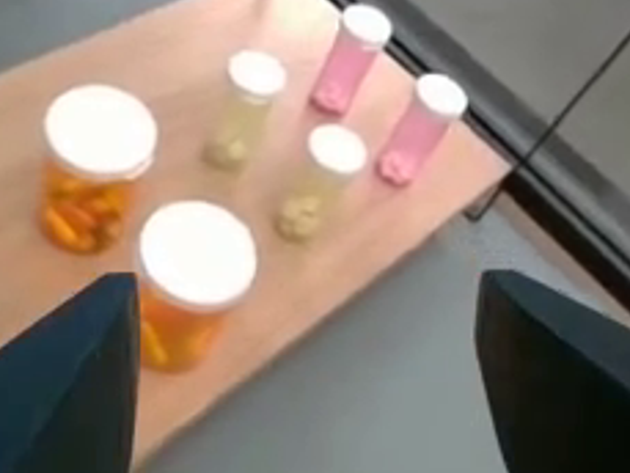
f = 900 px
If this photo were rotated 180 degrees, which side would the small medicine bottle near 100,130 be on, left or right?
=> Right.
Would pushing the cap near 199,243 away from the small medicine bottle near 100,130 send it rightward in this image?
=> Yes.
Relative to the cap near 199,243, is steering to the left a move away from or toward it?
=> Toward.
